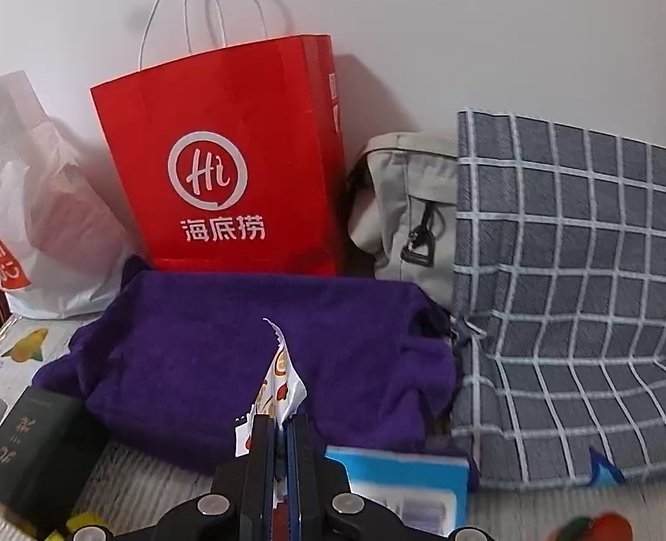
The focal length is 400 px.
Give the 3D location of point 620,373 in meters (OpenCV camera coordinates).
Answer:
(0.286, 0.086, 0.304)

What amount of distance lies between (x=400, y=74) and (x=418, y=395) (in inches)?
13.36

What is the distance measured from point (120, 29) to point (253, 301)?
40.1 cm

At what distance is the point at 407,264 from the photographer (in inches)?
15.33

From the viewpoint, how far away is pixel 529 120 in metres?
0.284

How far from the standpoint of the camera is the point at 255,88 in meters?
0.320

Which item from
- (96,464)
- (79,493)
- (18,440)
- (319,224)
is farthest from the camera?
(319,224)

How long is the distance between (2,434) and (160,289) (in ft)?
0.823

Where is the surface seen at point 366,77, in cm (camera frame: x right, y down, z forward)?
(4.4, -22.1, 41.6)

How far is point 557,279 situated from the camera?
30.4 cm

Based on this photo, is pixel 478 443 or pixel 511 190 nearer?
pixel 478 443

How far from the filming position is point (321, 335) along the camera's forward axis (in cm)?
38.1

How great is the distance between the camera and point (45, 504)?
0.198m

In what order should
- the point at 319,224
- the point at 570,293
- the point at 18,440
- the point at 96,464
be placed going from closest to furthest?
the point at 18,440, the point at 96,464, the point at 570,293, the point at 319,224

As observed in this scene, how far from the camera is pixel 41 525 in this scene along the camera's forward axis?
18.7 centimetres

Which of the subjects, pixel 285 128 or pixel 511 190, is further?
pixel 285 128

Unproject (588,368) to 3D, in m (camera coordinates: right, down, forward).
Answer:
(0.248, 0.082, 0.315)

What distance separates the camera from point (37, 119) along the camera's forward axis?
0.325 metres

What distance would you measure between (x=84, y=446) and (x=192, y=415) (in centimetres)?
10.1

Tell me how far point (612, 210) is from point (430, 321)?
205mm

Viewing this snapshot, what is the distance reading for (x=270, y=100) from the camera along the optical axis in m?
0.325

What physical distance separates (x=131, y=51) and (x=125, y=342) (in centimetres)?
37.3

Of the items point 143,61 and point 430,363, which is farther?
point 143,61
